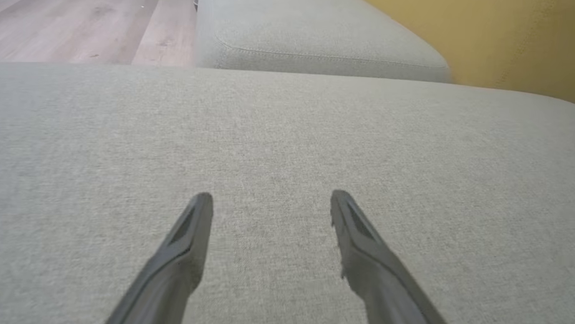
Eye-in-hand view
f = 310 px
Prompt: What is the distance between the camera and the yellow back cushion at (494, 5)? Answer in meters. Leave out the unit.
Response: 0.674

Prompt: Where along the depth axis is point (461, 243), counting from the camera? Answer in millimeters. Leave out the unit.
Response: 207

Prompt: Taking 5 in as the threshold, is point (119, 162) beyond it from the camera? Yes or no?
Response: Yes

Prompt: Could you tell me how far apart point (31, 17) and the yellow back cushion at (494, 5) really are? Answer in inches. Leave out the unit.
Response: 75.9

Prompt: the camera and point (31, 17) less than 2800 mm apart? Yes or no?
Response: Yes

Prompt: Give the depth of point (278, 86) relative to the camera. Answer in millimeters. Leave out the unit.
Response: 349

